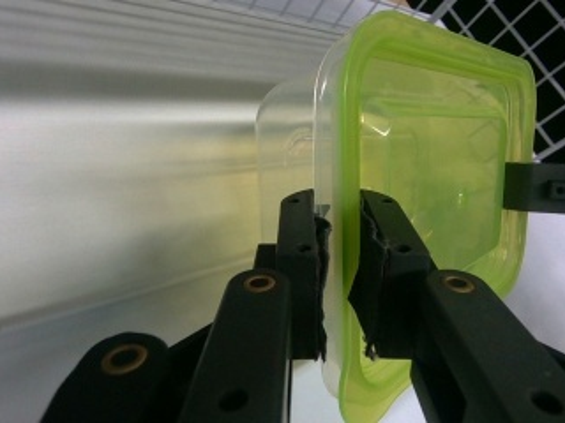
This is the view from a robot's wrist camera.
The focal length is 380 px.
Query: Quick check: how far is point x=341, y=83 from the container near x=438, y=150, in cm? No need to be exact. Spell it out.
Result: Eleven centimetres.
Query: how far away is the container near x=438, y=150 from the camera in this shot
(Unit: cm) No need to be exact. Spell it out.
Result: Eighteen centimetres.
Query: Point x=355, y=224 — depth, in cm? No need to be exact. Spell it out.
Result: Ten centimetres.
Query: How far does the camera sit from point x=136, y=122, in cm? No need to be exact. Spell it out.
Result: Sixteen centimetres.
